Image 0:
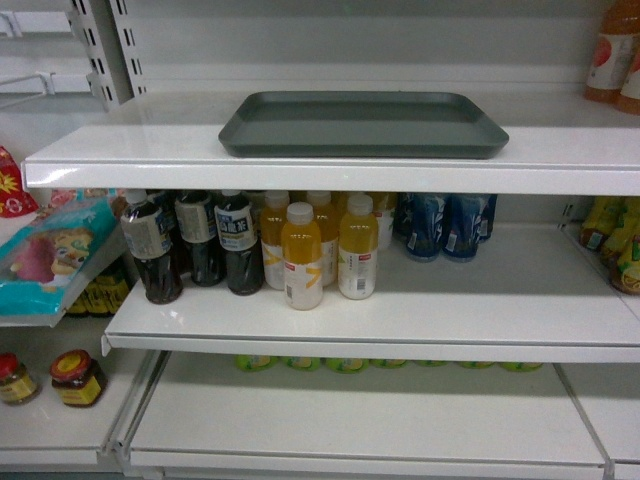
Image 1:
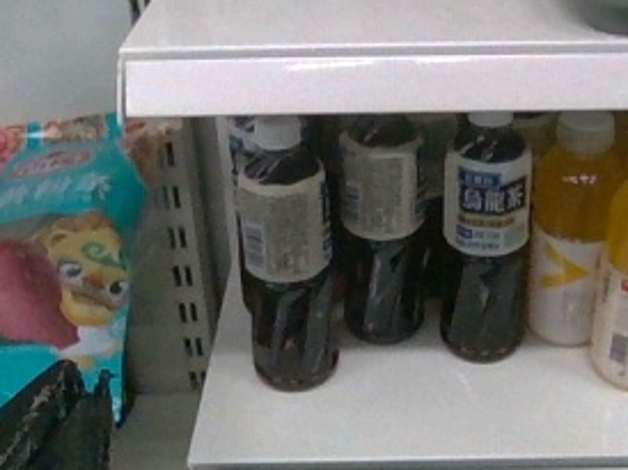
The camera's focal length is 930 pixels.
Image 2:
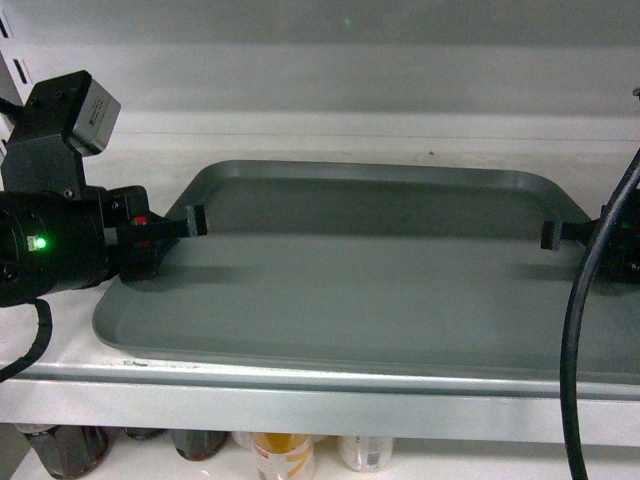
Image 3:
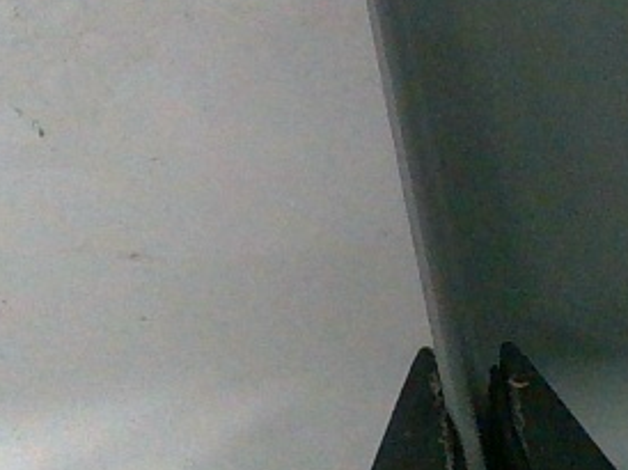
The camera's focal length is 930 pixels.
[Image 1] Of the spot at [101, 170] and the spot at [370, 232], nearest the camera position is the spot at [370, 232].
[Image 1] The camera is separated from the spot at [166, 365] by 107.1 cm.
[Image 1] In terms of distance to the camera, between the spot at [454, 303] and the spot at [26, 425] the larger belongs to the spot at [454, 303].
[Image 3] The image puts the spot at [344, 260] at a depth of 12.0 cm.
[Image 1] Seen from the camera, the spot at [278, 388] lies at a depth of 70.5 cm.
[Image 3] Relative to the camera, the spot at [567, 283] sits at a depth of 11.5 cm.
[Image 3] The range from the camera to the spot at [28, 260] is 11.8 cm.
